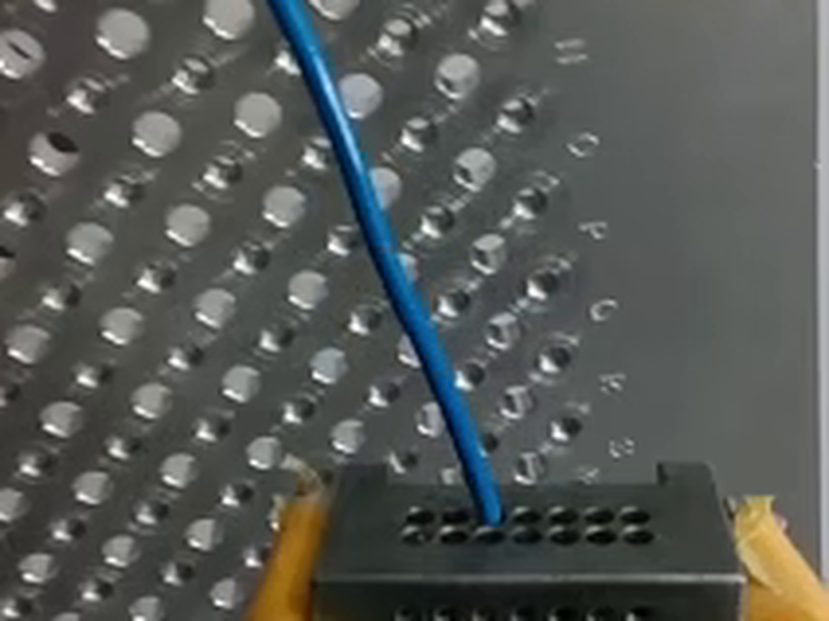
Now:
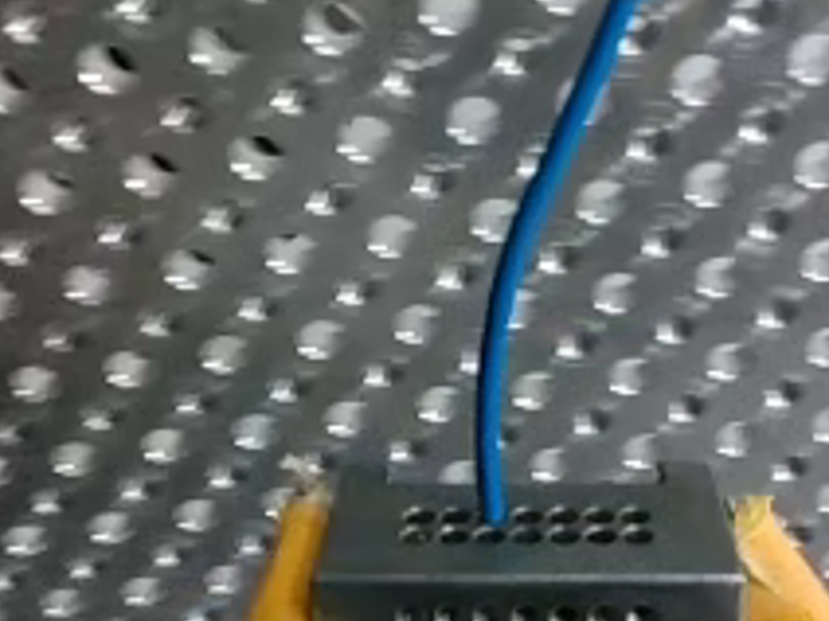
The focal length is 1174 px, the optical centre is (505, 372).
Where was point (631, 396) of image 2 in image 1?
[99, 504]
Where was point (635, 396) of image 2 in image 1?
[103, 504]
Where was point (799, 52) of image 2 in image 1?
[166, 219]
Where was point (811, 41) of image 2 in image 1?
[173, 210]
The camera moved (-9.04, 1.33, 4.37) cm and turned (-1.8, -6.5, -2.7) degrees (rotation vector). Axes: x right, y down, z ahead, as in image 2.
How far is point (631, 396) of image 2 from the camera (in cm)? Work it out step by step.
Match in image 1: (99, 504)
Lens distortion: small
Without the rotation = (99, 504) rotated by (1.8, 6.5, 2.7) degrees = (239, 448)
Disparity in x = 239 - 631 = -392 px
Pixels from centre = 239 - 505 = -266 px
Depth = (focal length * move right - pixels from centre * move ahead) / disparity = (1174 * (-9.04) - (-266) * 4.37) / (-392) = (-10612.96 - (-1162.42)) / (-392) = -9450.54 / (-392) = 24.1 cm
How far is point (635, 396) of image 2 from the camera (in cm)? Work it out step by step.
Match in image 1: (103, 504)
Lens distortion: small
Without the rotation = (103, 504) rotated by (1.8, 6.5, 2.7) degrees = (243, 448)
Disparity in x = 243 - 635 = -392 px
Pixels from centre = 243 - 505 = -262 px
Depth = (focal length * move right - pixels from centre * move ahead) / disparity = (1174 * (-9.04) - (-262) * 4.37) / (-392) = (-10612.96 - (-1144.94)) / (-392) = -9468.02 / (-392) = 24.2 cm
